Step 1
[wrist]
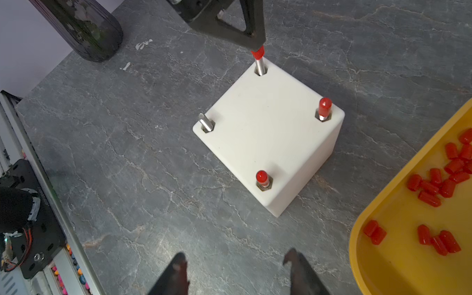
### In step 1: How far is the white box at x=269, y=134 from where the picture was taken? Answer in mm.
221

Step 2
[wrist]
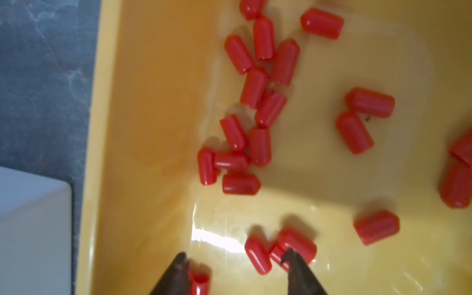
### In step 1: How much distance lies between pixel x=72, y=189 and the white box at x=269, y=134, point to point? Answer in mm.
360

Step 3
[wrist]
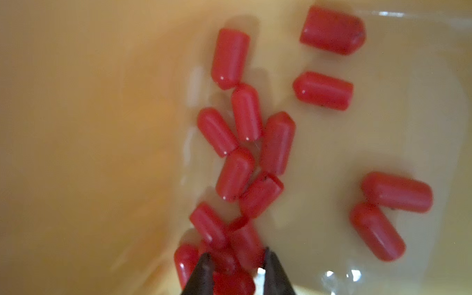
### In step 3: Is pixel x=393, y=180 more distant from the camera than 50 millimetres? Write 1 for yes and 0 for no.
1

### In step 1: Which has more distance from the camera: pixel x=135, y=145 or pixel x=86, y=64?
pixel x=86, y=64

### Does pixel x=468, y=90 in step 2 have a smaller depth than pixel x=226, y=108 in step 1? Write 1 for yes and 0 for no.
1

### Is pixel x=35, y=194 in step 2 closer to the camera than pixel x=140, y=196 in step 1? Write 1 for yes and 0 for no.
1

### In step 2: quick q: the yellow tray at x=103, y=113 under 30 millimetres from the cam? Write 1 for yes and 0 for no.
0

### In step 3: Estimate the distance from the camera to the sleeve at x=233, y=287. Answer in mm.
95

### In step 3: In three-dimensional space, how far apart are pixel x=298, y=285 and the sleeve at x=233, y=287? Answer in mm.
26

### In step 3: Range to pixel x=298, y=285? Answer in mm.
97

